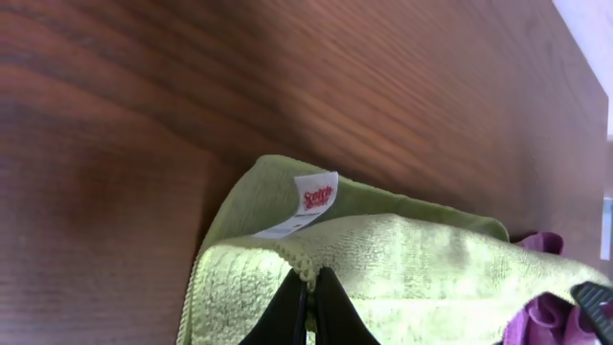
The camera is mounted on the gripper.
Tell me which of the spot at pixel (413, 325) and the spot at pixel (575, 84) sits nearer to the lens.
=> The spot at pixel (413, 325).
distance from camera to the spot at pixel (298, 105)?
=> 7.2 inches.
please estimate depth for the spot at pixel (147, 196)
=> 5.3 inches.
